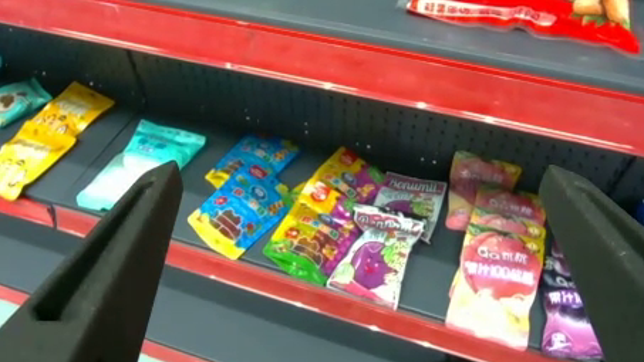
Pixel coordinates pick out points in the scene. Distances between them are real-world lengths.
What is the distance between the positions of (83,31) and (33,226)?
1.132 metres

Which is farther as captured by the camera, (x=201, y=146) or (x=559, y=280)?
(x=201, y=146)

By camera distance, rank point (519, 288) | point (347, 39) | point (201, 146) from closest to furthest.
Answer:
point (347, 39) < point (519, 288) < point (201, 146)

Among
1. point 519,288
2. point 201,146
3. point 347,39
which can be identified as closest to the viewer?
point 347,39

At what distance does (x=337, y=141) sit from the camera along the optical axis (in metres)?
0.849

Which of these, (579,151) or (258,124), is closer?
(579,151)

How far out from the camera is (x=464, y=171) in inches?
30.63

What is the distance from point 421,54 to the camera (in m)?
0.351

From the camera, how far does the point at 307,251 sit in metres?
0.680

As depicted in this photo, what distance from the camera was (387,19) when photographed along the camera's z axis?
377mm

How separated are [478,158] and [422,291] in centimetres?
25.5

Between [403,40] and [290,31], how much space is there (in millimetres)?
89

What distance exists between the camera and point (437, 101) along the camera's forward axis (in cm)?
35.4

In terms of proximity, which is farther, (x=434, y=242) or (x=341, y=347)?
(x=341, y=347)

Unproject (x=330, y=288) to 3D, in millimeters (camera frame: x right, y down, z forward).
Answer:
(13, 155, 657)

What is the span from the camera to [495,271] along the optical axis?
649 millimetres

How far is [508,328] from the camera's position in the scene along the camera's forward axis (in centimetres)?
61.6

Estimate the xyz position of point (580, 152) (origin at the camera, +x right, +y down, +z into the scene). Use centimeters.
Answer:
(39.9, -4.3, 70.8)

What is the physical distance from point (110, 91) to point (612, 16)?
899 mm

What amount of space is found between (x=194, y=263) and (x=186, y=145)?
0.227 m

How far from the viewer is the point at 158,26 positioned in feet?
1.330

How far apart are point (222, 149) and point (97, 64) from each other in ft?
1.075

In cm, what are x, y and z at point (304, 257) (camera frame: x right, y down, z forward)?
(-2.3, 11.3, 67.2)
